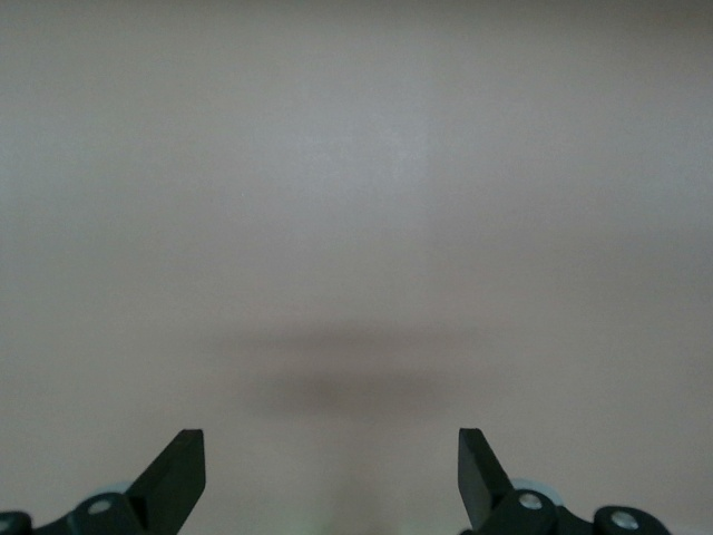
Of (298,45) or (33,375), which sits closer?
(298,45)

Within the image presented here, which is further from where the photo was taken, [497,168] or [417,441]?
[417,441]

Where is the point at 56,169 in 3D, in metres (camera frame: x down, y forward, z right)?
(-0.151, 0.630, -0.447)

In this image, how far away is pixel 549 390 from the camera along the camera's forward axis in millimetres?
672

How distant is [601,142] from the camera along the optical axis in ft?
2.07

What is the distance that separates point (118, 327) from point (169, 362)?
0.311ft

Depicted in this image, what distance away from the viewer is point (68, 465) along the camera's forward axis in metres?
0.68

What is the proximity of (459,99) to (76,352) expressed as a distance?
69.4cm

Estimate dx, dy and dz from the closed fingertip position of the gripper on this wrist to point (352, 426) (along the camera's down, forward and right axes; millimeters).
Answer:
(180, 514, -1)

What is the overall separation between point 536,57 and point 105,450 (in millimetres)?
888

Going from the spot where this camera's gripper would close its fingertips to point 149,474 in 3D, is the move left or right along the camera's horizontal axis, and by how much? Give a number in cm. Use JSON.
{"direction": "left", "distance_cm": 4.7}

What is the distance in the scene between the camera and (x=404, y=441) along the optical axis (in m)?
0.68

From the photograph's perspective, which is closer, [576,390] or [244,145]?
[244,145]

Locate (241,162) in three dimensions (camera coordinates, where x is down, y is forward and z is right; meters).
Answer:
(-0.161, 0.631, -0.174)

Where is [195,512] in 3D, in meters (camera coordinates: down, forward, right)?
(0.387, 0.691, -0.265)

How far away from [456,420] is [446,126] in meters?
0.45

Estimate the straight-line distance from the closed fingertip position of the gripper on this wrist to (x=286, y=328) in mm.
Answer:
507

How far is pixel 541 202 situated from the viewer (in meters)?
0.64

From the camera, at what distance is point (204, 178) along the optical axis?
2.078ft

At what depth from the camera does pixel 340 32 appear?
61.1cm

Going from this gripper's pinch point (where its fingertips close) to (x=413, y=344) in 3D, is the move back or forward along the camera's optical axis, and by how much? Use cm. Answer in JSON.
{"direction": "forward", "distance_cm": 50.0}

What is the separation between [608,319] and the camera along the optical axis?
0.66 m

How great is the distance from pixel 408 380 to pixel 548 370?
219 mm

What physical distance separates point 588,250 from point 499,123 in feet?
0.77

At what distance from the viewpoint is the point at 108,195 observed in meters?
0.64
